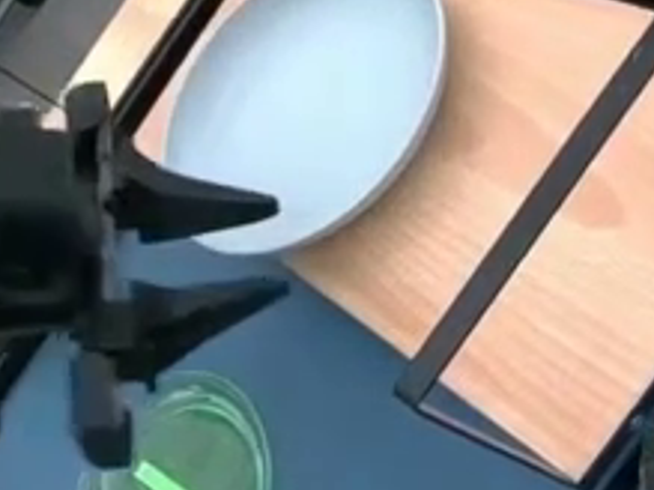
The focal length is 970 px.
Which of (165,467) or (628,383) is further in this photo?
(165,467)

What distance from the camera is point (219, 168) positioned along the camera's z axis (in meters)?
0.589

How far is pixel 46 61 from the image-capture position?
8.183ft

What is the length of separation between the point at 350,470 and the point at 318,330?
0.087 meters

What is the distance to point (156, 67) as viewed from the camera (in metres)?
0.736

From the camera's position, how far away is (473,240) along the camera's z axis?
472mm

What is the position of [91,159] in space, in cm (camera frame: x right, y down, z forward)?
(-11.1, -3.9, 44.1)

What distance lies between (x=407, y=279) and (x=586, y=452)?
0.126 meters

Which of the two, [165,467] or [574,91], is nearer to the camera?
[574,91]

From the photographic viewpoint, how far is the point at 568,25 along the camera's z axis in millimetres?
489

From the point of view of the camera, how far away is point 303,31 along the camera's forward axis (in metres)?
0.596

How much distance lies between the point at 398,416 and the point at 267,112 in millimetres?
202

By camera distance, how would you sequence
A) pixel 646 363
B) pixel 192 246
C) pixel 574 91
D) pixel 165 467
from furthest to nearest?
pixel 192 246 > pixel 165 467 > pixel 574 91 > pixel 646 363

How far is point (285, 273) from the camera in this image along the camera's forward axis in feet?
1.949

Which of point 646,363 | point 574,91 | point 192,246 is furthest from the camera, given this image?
point 192,246

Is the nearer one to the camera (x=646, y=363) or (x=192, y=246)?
(x=646, y=363)

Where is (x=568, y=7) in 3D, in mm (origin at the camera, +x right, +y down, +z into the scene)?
(115, -115, 492)

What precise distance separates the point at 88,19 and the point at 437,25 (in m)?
2.106

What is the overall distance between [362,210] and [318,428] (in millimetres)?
122

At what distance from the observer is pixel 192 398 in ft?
1.943

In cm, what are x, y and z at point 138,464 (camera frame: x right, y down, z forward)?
(-12.0, 13.8, 59.5)

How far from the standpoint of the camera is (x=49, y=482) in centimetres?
63.8
